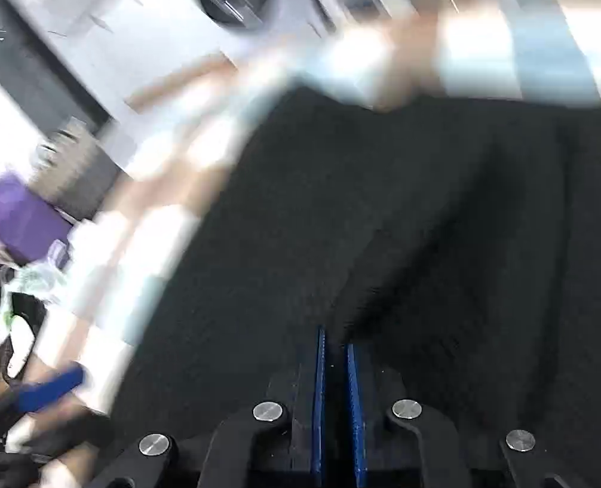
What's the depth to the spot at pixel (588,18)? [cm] 24.9 centimeters
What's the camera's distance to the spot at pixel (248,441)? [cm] 6.6 centimeters
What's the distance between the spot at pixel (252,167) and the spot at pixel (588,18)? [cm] 40.2 centimeters
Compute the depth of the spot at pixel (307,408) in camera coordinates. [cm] 8.0 centimeters
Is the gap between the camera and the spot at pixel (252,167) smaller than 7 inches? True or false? false
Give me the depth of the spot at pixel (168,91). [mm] 2694 millimeters
